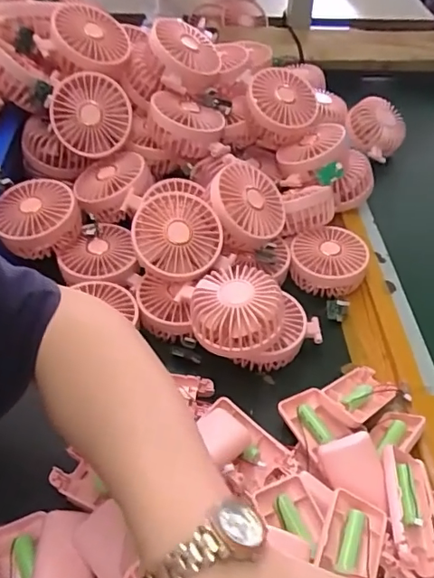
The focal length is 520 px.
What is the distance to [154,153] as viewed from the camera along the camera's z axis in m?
0.633

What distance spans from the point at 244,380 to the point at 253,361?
2.8cm

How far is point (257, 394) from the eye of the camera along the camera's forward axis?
51.2 cm

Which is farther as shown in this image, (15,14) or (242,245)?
(15,14)

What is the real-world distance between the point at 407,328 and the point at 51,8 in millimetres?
536

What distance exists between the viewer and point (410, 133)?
92.5cm

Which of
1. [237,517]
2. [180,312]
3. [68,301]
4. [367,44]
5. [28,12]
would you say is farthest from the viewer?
[367,44]

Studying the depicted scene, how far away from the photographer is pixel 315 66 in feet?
2.926

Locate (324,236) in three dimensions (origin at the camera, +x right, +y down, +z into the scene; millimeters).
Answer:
(125, -60, 604)

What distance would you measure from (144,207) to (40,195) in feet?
0.404

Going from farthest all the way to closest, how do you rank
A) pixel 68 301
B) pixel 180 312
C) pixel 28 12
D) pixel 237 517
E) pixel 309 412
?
pixel 28 12, pixel 180 312, pixel 309 412, pixel 68 301, pixel 237 517

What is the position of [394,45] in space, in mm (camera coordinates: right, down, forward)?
(317, -431, 950)

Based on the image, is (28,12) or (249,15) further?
(249,15)

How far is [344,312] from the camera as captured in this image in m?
0.568

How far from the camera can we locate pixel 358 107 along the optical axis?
771 mm

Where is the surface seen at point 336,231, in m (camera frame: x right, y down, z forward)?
(0.140, -0.066, 0.608)

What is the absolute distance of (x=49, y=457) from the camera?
638 millimetres

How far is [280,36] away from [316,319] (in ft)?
2.065

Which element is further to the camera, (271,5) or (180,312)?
(271,5)

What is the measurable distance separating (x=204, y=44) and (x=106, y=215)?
24.0 centimetres

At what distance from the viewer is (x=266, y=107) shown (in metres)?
0.646

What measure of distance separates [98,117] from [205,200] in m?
0.169

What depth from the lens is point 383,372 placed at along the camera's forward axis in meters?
0.522
